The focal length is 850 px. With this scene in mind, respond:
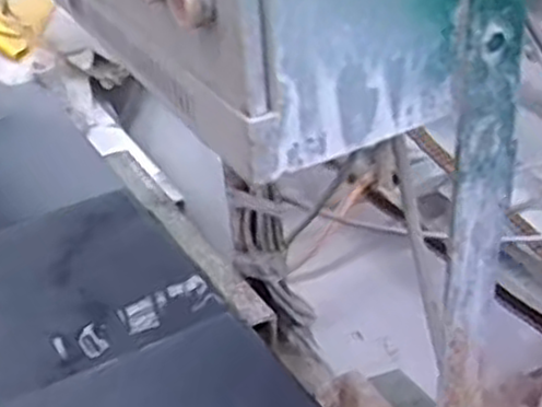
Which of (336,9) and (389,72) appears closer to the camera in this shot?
(336,9)

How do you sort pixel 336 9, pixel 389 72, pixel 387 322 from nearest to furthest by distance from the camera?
pixel 336 9 → pixel 389 72 → pixel 387 322

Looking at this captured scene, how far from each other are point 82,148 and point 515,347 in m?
1.01

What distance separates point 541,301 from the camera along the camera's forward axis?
2.12 m

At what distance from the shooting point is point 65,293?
1006mm

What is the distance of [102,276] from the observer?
1021 mm

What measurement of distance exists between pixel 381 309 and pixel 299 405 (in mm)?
1322

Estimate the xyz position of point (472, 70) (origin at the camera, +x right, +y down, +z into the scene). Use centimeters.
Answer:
(13.1, -8.6, 54.8)

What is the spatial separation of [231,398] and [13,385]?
234 mm

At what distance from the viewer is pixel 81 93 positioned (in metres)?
1.52

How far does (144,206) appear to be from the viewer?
116.6 centimetres

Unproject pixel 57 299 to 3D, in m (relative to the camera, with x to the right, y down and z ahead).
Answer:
(-0.250, 0.112, 0.997)

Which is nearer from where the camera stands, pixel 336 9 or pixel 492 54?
pixel 336 9

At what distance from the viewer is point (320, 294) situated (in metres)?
2.17

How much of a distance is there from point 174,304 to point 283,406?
7.64 inches

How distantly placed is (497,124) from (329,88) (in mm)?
153

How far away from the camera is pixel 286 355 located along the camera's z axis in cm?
115.0

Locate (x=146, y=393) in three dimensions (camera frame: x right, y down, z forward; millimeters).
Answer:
(-124, 190, 846)

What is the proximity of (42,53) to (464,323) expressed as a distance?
105.0 cm

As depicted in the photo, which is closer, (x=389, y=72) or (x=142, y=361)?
(x=389, y=72)

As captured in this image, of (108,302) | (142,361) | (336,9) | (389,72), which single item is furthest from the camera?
(108,302)

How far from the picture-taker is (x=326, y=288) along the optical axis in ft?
7.16

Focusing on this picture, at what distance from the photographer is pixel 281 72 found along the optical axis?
47.7 cm
